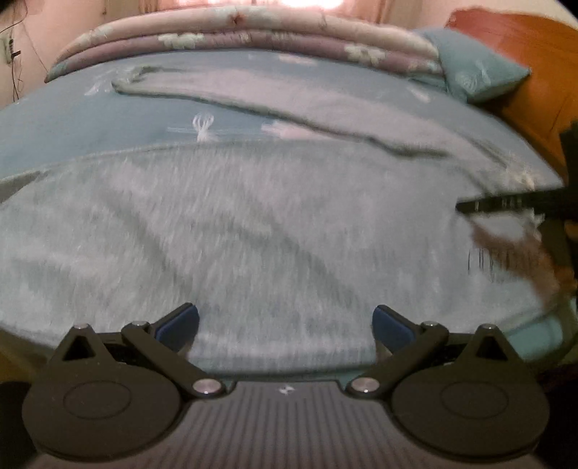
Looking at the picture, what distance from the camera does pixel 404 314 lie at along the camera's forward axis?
14.8cm

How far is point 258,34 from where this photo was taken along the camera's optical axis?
76.6cm

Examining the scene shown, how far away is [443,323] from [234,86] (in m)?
0.452

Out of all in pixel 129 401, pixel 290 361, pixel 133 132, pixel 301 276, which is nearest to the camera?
pixel 129 401

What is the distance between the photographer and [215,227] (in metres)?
0.179

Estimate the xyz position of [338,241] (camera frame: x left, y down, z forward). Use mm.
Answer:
(-36, 0, 182)

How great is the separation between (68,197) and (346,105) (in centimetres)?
41.1

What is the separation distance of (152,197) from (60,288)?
10.2 cm

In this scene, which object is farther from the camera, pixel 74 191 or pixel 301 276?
pixel 74 191

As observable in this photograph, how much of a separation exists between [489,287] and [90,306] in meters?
0.282

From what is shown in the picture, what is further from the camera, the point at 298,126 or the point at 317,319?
the point at 298,126

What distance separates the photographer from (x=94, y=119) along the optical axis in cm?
30.6

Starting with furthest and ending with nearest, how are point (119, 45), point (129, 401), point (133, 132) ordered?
point (119, 45) > point (133, 132) > point (129, 401)

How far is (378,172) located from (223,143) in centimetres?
15.9

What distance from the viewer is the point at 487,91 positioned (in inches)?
26.90

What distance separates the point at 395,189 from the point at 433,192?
4.9cm

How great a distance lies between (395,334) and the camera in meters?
0.104

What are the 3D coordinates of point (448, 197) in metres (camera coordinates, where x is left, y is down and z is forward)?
(-0.172, -0.046, 0.243)

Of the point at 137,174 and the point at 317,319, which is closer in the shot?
the point at 317,319

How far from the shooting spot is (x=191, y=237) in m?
0.171

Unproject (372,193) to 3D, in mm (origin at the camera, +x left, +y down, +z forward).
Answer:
(-76, -42, 225)

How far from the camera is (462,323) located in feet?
0.475

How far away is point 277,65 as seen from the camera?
0.593 meters
